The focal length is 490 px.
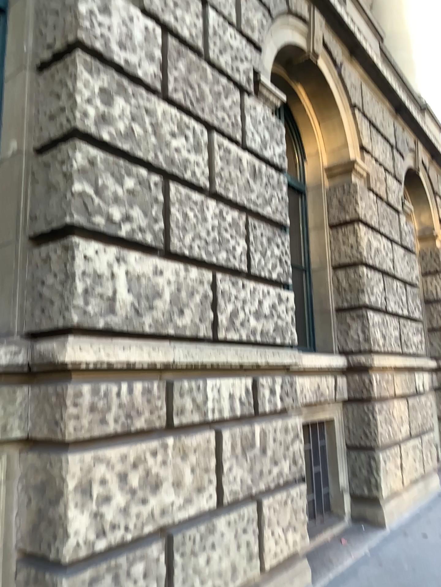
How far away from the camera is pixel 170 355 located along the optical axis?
2.78 meters

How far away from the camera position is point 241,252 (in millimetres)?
3588

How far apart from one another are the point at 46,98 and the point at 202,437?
7.02 feet

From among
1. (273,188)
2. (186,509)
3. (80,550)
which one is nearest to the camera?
(80,550)

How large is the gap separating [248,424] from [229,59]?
2797 millimetres

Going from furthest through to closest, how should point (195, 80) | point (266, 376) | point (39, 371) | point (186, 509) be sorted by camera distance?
point (266, 376) > point (195, 80) > point (186, 509) > point (39, 371)

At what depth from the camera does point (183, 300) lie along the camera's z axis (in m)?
2.96

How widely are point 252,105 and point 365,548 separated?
403cm

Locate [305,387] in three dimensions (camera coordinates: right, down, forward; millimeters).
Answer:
(849, 993, 4816)

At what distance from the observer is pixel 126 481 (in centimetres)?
242

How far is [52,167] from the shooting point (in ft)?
8.31

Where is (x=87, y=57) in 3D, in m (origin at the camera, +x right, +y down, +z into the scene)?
(-0.71, -1.24, 2.62)

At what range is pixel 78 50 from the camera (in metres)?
2.59

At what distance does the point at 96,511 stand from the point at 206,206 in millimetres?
1962

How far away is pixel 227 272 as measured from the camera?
3398 millimetres

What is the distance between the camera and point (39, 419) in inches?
89.8

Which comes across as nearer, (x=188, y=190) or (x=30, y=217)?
(x=30, y=217)

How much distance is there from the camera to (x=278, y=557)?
3.47 m

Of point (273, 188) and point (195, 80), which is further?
point (273, 188)

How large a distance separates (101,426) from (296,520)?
2.12 m

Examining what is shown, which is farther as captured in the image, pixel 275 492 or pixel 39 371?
pixel 275 492

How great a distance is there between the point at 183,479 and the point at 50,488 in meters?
0.80

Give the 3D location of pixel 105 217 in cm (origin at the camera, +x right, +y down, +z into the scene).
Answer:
(-59, -36, 255)
